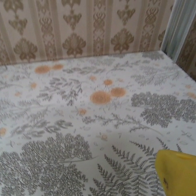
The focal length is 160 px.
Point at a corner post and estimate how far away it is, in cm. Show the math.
Location: (183, 24)
Endpoints: (167, 23), (188, 31)
Span in the image = √((188 − 167)² + (31 − 23)²) = 22 px
Actual span ≈ 5.7 cm
Depth = focal length × actual span ÷ span in the image = 160 × 5.7 ÷ 22 = 41.5 cm
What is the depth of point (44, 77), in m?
0.391
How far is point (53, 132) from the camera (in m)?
0.268
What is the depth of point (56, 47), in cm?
46.6
